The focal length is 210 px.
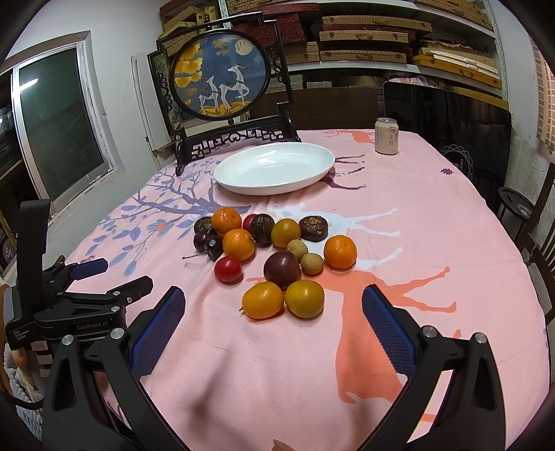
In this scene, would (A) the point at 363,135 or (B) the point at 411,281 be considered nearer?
(B) the point at 411,281

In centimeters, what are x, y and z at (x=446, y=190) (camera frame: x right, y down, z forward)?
(32.1, -6.7, 29.9)

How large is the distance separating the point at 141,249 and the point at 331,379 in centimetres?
34.4

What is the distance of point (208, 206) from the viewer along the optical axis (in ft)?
1.28

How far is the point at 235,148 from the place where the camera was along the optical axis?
655 mm

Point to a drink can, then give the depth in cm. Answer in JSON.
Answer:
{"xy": [386, 135], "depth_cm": 44.2}

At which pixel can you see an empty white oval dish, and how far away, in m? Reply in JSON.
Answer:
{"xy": [274, 168], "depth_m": 0.472}

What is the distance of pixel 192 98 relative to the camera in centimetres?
52.2

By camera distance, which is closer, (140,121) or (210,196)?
(210,196)

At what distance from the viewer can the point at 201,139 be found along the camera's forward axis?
0.61m

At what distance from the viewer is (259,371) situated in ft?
0.50

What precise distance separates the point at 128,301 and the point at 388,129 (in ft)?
1.90

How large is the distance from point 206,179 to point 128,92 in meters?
1.28

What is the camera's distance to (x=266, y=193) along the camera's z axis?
352 millimetres

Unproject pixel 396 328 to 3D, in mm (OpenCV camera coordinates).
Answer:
(50, 42, 70)

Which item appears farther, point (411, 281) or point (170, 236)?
point (170, 236)

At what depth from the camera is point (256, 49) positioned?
472 mm

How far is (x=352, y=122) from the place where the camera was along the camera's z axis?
111.2cm

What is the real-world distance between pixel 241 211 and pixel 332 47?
121.1 centimetres
